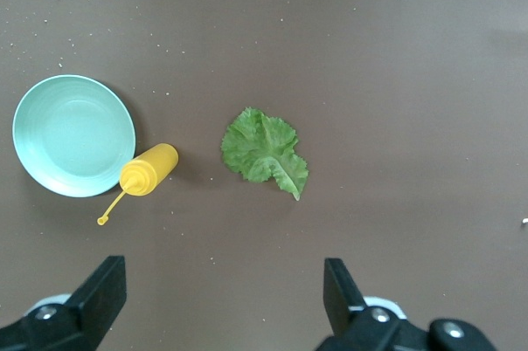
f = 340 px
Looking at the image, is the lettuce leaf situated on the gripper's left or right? right
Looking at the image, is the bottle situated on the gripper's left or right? left
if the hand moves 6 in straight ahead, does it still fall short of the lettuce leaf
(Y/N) Y
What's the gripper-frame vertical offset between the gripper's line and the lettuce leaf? up by 0.7 in
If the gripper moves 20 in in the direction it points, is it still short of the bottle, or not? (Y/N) N
